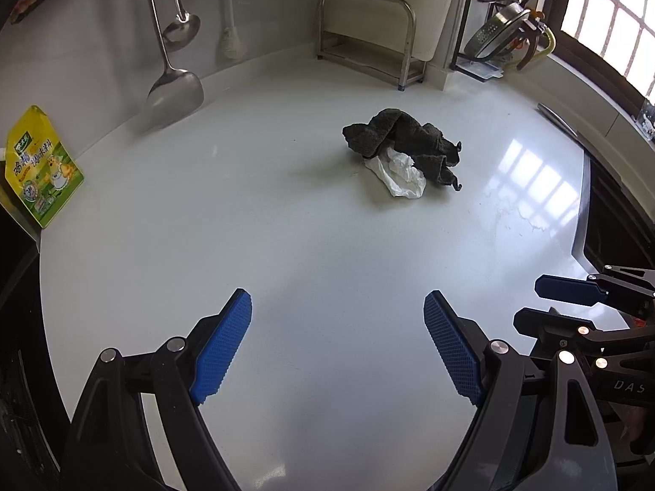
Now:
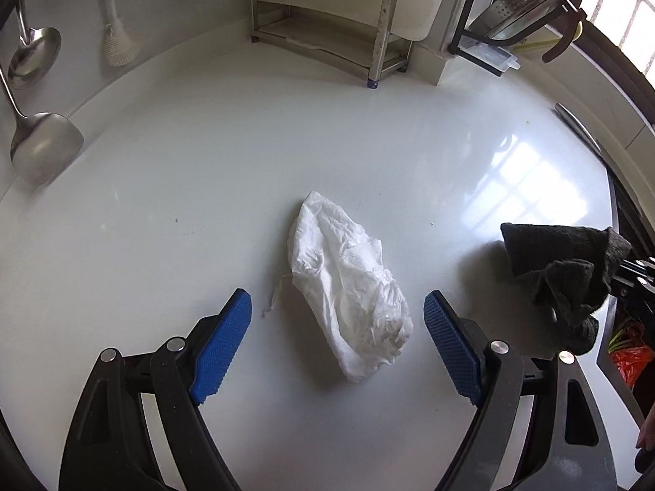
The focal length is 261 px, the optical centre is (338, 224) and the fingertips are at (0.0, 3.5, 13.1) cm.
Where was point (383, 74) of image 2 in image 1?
[407, 82]
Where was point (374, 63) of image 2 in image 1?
[402, 76]
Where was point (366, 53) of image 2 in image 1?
[396, 69]
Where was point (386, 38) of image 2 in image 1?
[409, 60]
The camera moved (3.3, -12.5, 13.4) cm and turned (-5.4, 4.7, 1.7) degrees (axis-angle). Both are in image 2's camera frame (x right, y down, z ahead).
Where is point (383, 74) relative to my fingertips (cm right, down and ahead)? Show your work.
Match in image 1: (407, 82)
Lens distortion: too large to triangulate
Estimated depth: about 25.0 cm
Right of the camera: about 5.0 cm
Down from the camera: about -16.4 cm
Offset = (right, down, depth) - fingertips = (5.0, -16.4, 25.0) - (0.0, 3.5, 13.1) = (5.0, -19.9, 11.9) cm
Would closing now pinch that exact spot? no
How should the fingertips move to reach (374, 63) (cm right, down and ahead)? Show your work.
Match in image 1: (402, 76)
Lens distortion: too large to triangulate
Estimated depth: about 23.0 cm
Right of the camera: about 3.8 cm
Down from the camera: about -16.5 cm
Offset = (right, down, depth) - fingertips = (3.8, -16.5, 23.0) - (0.0, 3.5, 13.1) = (3.8, -20.0, 9.9) cm
Would closing now pinch that exact spot? no
